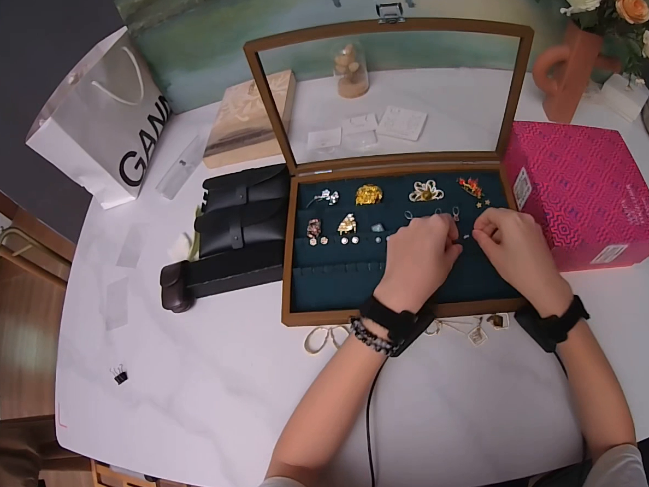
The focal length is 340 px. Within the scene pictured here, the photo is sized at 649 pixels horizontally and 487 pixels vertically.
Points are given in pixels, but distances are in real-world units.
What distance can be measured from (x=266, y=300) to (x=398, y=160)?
0.301 m

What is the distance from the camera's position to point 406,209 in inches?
19.73

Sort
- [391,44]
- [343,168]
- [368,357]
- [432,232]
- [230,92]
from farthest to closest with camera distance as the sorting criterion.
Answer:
[230,92]
[391,44]
[343,168]
[432,232]
[368,357]

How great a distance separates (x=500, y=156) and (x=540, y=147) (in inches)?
3.37

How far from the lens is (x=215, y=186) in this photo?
586mm

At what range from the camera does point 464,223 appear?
0.472 meters

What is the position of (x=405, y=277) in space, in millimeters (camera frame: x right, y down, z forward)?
(85, 35, 346)

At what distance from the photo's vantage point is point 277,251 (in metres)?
0.508

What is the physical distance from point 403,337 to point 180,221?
1.631 ft

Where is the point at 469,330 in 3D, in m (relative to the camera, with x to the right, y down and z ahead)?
(0.196, 0.116, 0.414)

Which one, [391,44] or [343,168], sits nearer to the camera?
[343,168]

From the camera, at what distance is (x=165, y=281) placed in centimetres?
51.6

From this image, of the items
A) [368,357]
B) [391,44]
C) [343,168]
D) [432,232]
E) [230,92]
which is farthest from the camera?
[230,92]

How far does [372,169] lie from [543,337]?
0.359 meters

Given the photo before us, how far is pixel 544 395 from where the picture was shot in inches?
13.42

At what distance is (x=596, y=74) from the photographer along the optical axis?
1.772ft

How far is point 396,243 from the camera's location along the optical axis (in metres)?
0.377

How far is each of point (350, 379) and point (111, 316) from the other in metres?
0.529

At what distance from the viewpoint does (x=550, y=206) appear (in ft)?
1.168

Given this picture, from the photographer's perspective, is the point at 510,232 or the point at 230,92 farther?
the point at 230,92

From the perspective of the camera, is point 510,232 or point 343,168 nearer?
point 510,232

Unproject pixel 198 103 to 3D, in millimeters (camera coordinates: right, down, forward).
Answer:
(-349, -382, 811)

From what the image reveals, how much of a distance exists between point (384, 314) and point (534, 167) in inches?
11.56
